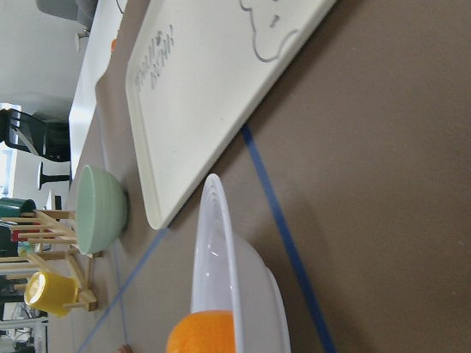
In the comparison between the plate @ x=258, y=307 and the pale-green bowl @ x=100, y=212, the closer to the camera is the plate.
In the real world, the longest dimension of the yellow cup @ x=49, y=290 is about 92 millimeters.
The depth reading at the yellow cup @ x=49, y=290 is 702 millimeters.
